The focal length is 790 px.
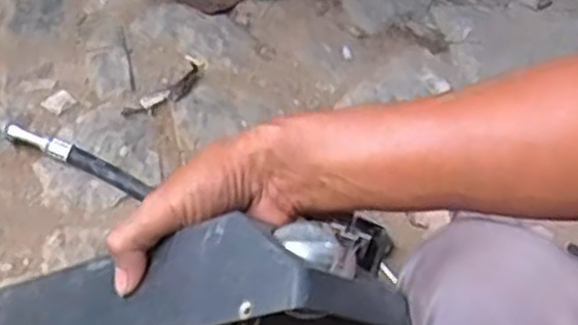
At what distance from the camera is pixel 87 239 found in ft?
3.113

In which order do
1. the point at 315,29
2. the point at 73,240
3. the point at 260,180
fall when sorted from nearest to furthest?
the point at 260,180 → the point at 73,240 → the point at 315,29

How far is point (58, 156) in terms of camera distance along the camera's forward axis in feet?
3.244

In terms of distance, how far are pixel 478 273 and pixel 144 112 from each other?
734mm

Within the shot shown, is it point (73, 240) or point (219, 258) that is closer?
point (219, 258)

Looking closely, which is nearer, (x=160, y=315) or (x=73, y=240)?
(x=160, y=315)

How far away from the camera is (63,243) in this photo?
94.7cm

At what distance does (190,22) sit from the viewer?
1.187m

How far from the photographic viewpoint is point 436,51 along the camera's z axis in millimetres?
1232

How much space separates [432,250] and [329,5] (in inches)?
34.09

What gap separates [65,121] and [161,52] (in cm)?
18.6

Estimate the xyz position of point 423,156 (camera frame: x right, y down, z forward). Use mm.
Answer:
(73, -4, 436)

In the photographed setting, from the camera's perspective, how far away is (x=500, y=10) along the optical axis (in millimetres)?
1291

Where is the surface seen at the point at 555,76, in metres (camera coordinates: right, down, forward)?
(0.139, -0.045, 0.417)

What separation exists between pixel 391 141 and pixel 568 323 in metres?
0.130

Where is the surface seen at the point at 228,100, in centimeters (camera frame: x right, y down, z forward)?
(-8.8, -8.9, 113.0)

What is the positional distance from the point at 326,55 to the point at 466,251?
80.3 centimetres

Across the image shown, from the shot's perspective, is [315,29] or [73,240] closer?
[73,240]

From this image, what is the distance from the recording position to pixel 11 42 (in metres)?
1.135

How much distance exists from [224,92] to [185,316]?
2.448 feet

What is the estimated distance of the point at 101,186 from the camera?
0.995 meters

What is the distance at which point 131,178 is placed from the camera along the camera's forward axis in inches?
39.24

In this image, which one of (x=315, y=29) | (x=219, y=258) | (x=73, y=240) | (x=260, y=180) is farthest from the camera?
(x=315, y=29)
